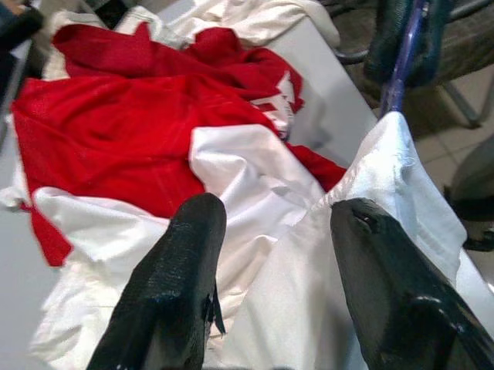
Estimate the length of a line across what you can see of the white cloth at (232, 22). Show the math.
Physical size ≈ 28.8 cm
Edge pixels: (172, 22), (333, 23)
Size in the image = √((333 − 172)² + (23 − 22)²) = 161 px
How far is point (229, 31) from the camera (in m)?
0.451
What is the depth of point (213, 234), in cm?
8.0
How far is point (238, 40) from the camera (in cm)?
46.5
